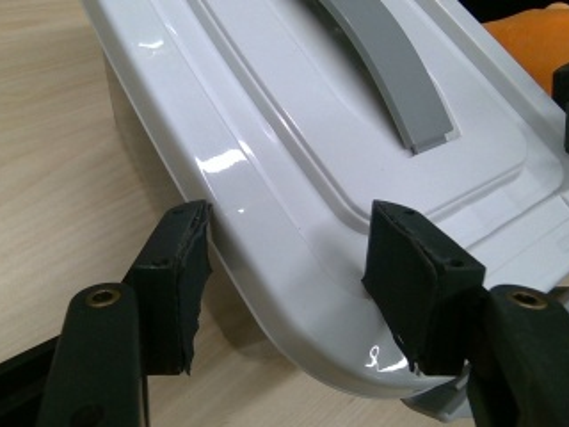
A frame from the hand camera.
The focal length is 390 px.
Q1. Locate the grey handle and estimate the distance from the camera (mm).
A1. (395,72), 137 mm

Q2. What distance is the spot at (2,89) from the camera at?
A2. about 241 mm

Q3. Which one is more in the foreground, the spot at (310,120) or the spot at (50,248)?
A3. the spot at (310,120)

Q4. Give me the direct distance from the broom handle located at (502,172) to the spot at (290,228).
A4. not in this picture

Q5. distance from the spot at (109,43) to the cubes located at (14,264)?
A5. can't see any cubes

